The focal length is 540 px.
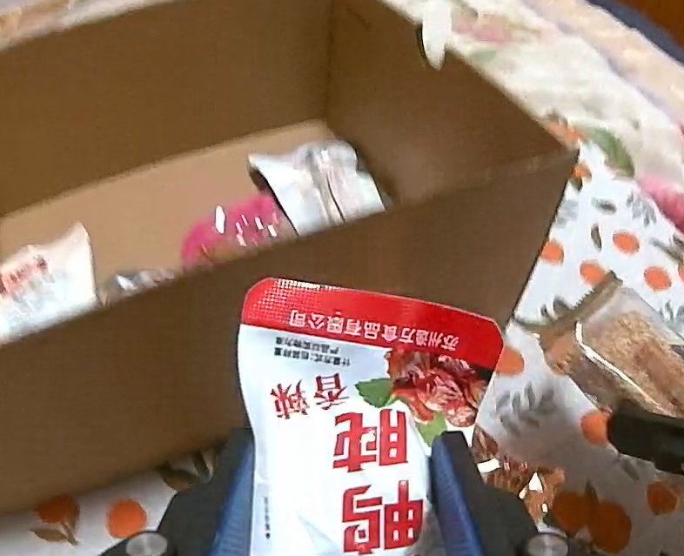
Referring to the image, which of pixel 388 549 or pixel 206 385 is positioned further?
pixel 206 385

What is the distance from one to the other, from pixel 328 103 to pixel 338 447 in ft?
1.08

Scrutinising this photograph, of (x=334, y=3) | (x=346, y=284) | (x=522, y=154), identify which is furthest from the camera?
(x=334, y=3)

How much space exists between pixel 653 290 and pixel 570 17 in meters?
0.58

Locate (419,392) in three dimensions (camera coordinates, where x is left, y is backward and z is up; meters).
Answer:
(-0.020, -0.135, -0.029)

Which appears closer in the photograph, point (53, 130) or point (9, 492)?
point (9, 492)

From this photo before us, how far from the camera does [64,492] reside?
211 mm

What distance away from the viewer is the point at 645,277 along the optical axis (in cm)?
31.7

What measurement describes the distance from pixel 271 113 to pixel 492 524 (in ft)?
1.17

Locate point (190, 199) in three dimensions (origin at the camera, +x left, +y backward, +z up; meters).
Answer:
(0.103, -0.351, 0.054)

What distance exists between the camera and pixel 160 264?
0.31 metres

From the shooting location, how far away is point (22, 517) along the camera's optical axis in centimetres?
20.6

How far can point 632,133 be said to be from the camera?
1.468 feet

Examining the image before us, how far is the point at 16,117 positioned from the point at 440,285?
29.1cm

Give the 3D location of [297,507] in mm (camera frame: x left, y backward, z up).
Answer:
(10, -113, -52)

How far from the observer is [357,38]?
1.077 feet

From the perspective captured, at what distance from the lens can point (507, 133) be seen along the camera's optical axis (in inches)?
8.92

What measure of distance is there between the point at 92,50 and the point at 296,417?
0.29 metres

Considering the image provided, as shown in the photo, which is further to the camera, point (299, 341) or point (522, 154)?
point (522, 154)

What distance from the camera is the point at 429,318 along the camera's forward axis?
0.443 ft

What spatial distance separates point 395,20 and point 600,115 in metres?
0.31

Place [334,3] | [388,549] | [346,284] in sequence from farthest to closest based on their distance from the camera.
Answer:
1. [334,3]
2. [346,284]
3. [388,549]

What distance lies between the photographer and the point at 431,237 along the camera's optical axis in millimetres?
186
